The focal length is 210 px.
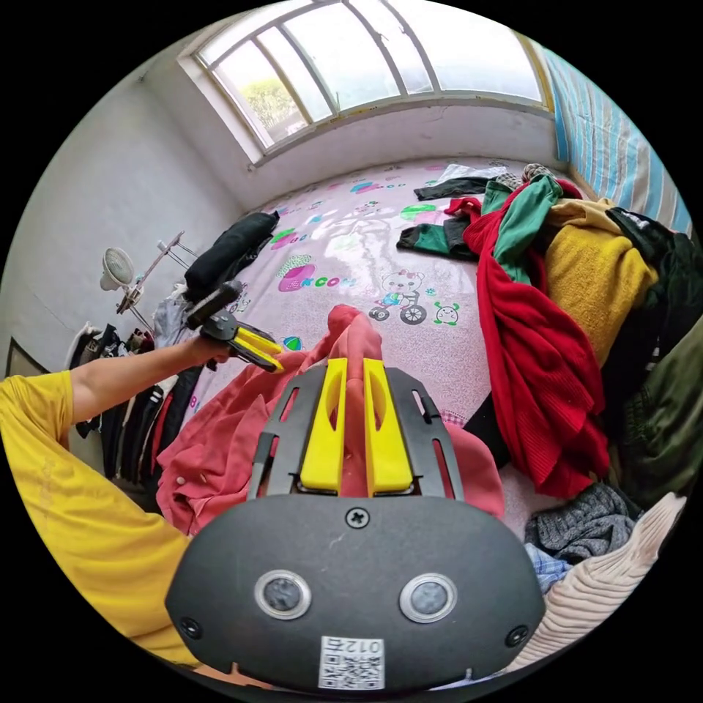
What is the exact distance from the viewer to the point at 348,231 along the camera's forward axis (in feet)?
2.10

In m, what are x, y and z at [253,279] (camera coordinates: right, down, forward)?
(-0.393, -0.313, 0.716)

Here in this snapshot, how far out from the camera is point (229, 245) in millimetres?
753

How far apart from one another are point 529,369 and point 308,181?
1903mm

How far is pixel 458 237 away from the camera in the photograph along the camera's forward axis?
42.2cm

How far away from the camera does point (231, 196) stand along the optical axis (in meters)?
1.47

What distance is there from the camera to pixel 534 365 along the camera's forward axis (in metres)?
0.17

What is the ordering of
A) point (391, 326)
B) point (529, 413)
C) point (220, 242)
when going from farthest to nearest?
point (220, 242) → point (391, 326) → point (529, 413)

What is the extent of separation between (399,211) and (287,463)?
804mm

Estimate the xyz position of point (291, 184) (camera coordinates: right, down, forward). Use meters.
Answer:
(-0.526, -1.481, 1.321)

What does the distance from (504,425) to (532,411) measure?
0.05 meters

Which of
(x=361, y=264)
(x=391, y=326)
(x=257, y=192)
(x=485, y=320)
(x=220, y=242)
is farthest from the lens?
(x=257, y=192)

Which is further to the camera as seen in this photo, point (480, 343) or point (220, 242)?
point (220, 242)

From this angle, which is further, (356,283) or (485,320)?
(356,283)

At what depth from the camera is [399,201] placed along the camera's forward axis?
2.143 ft

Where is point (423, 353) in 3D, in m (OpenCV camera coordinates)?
(0.122, -0.010, 0.342)

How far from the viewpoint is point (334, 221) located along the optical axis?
722 millimetres

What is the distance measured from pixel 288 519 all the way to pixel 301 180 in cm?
198.4

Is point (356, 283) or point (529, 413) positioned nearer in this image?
point (529, 413)

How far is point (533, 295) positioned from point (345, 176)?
61.32 inches

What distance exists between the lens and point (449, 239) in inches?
16.98

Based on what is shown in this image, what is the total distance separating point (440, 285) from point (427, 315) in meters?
0.09

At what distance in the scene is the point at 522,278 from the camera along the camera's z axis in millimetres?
205
